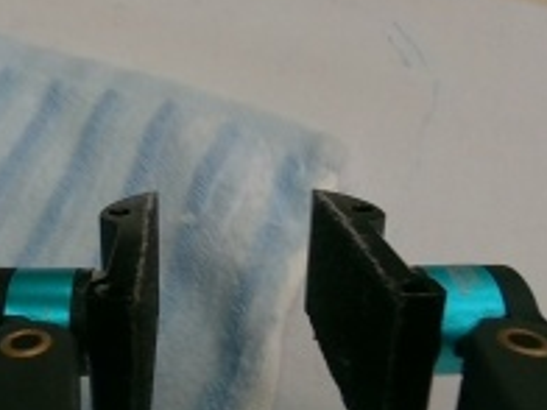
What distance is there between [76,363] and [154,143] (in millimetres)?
109

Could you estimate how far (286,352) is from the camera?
0.14 meters

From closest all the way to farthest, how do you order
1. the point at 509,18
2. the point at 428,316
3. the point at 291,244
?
the point at 428,316 → the point at 291,244 → the point at 509,18

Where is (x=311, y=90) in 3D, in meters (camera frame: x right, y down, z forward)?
(0.010, -0.033, 0.183)

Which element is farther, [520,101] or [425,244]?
[520,101]

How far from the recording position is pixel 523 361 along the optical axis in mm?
67

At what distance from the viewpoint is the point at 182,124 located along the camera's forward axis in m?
0.17

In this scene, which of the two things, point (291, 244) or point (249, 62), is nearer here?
point (291, 244)

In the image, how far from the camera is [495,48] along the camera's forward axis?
20.0 cm

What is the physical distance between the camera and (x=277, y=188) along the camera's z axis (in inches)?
6.33

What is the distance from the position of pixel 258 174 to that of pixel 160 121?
33 mm

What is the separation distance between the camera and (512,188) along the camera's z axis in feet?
0.55

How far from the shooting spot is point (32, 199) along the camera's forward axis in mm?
151

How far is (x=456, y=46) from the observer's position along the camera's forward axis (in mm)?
199

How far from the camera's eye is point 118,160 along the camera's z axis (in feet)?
0.53

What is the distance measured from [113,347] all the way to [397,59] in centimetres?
14.7

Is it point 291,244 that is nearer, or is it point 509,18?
point 291,244

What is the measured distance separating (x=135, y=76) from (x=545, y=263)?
0.395 ft

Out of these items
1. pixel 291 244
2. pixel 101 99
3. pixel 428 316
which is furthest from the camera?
pixel 101 99

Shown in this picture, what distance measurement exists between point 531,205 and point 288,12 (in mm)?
94

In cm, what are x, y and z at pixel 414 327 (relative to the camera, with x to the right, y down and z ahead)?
(1.6, 1.4, 7.3)

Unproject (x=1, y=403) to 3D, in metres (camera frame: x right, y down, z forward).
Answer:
(-0.026, 0.019, 0.055)
